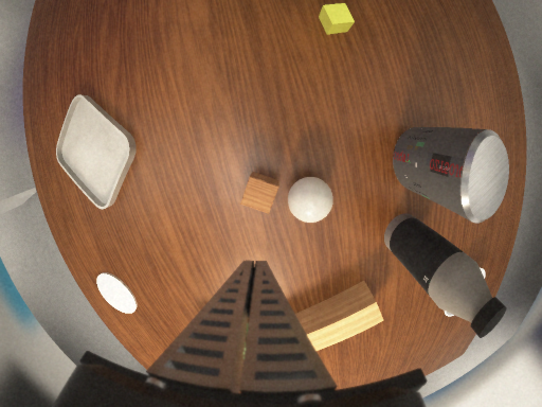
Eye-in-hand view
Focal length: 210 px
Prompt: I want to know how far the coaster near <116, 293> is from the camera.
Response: 26.9 cm

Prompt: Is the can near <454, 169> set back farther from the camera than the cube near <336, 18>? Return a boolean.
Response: false

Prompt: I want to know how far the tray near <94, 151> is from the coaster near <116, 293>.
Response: 23.0 cm

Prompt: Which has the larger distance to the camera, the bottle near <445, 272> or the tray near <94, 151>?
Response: the tray

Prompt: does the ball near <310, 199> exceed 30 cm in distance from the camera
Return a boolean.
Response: false

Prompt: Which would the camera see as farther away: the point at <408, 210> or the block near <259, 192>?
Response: the point at <408, 210>

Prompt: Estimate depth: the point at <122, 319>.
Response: 29.7 cm

